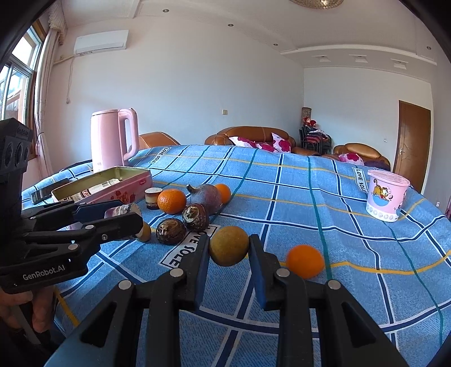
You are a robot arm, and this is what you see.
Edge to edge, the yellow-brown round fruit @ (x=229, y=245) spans 25 millimetres.
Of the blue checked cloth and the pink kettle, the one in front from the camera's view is the blue checked cloth.
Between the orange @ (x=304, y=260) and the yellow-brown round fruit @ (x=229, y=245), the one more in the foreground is the yellow-brown round fruit.
